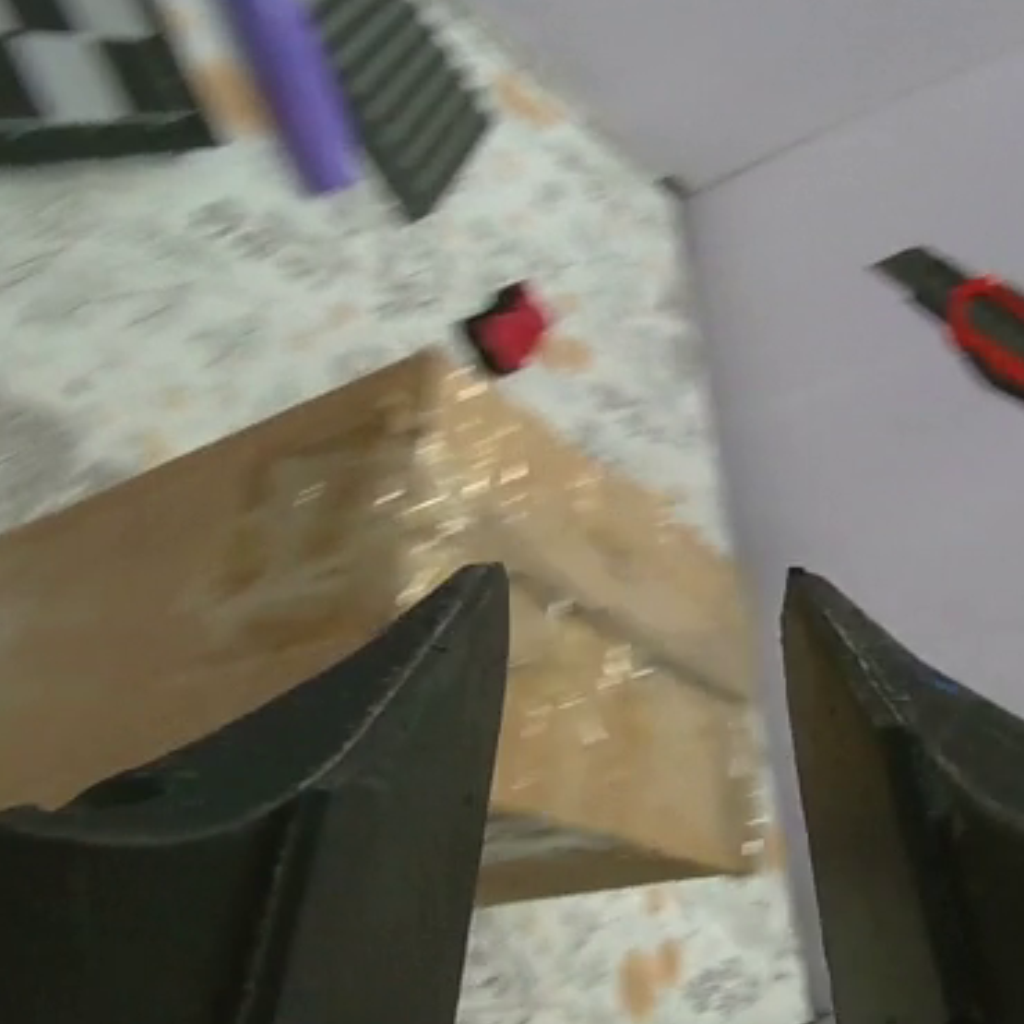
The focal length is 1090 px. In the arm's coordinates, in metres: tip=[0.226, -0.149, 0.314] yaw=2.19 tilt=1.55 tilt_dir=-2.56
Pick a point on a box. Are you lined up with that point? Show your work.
Box: pixel (95, 637)
Going straight down, the gripper lands: left of the image
Gap right in the image ~ 0.026 m
Gap up in the image ~ 0.052 m
Image right, in the arm's axes = (cos(yaw), sin(yaw)) = (cos(2.19), sin(2.19)) = (-0.580, 0.814)
Image up, in the arm's axes = (-sin(yaw), cos(yaw)) = (-0.814, -0.580)
Move = gap right * image right + gap up * image up = 0.026 * (-0.580, 0.814) + 0.052 * (-0.814, -0.580) = (-0.057, -0.009) m
New position = tip + move = (0.226, -0.149) + (-0.057, -0.009) = (0.169, -0.158) m
Distance to move = sqrt((-0.057)**2 + (-0.009)**2) = 0.058 m
Lined up (within 0.02 m)? 0.058 >= 0.02, so no
